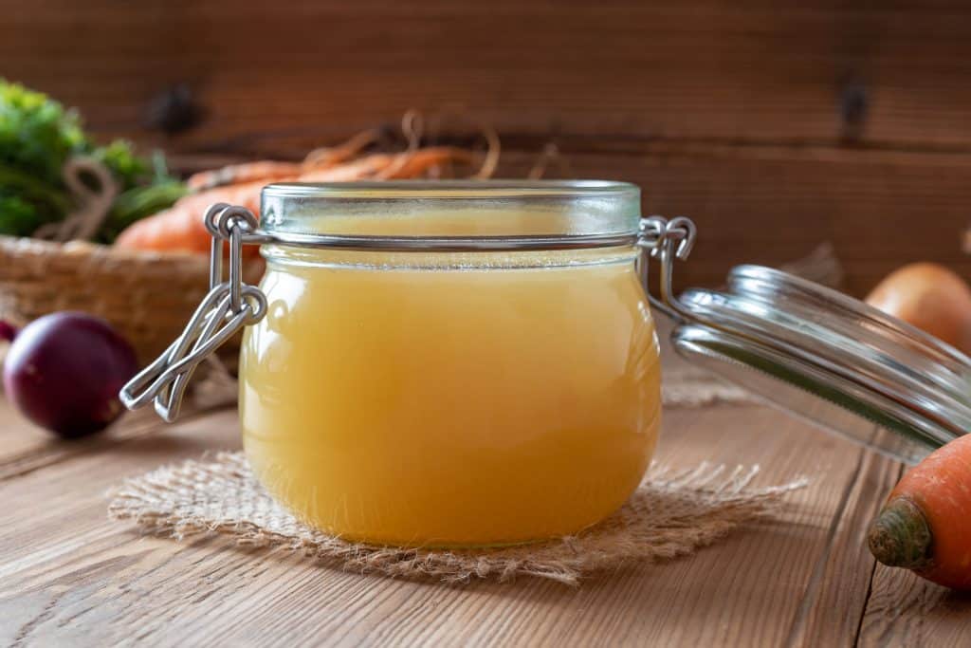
In camera coordinates, the wire bail closure seen at x=250, y=300 has a depth of 42 centimetres.
In camera coordinates, the carrot seen at x=246, y=194 has a depth of 68 centimetres.
In camera coordinates, the surface at x=51, y=552 has a depth of 42 centimetres.
In camera coordinates, the surface at x=948, y=304 has a depth of 63 centimetres.
In camera coordinates, the surface at x=502, y=46 has a depth of 83 centimetres.
In camera coordinates, the surface at x=103, y=222 has a depth of 74 centimetres.
In the real scene, the wire bail closure seen at x=250, y=300 and the surface at x=502, y=46 are separated by 44 centimetres, point to point.
